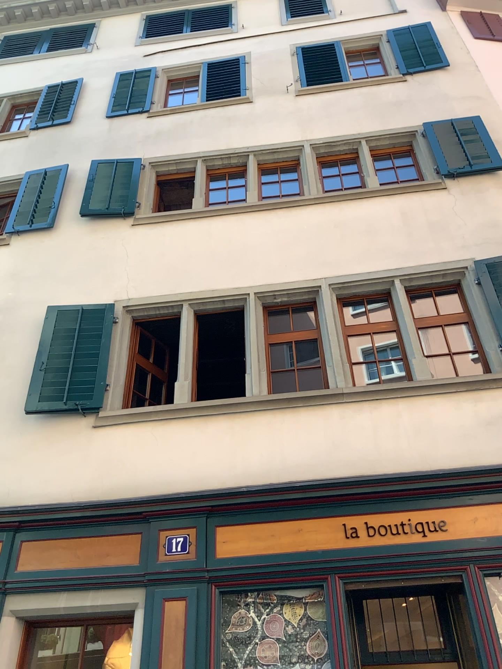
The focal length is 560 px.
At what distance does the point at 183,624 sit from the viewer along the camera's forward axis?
4285mm

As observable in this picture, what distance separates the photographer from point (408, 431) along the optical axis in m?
4.92

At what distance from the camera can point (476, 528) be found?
435 centimetres

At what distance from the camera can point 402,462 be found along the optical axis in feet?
15.5

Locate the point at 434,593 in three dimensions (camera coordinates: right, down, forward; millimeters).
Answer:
(1367, 1957, 4203)

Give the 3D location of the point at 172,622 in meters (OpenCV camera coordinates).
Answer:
(-0.61, 2.22, 4.29)

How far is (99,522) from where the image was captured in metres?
4.79

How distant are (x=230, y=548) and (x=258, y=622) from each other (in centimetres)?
59

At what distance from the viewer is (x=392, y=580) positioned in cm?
427

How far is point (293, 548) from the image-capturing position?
446cm

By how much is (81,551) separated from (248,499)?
4.89 ft

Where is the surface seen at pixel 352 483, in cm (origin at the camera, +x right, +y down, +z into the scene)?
(84, 125, 465)

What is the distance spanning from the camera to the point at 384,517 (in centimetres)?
449

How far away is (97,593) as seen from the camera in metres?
4.52
